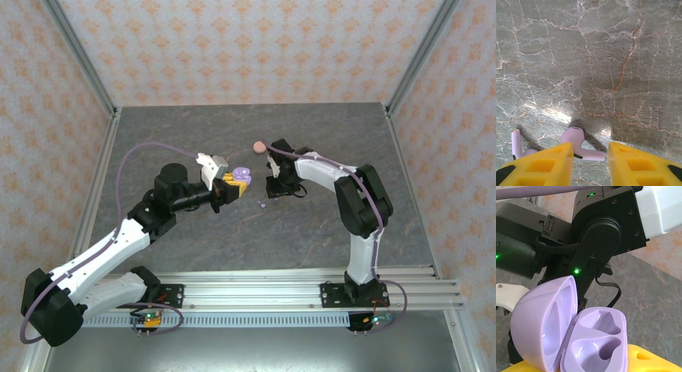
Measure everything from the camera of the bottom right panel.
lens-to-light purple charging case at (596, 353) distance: 7.6 centimeters
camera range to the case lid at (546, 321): 6.9 centimeters
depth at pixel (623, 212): 18.9 centimeters
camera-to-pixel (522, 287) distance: 31.0 centimeters
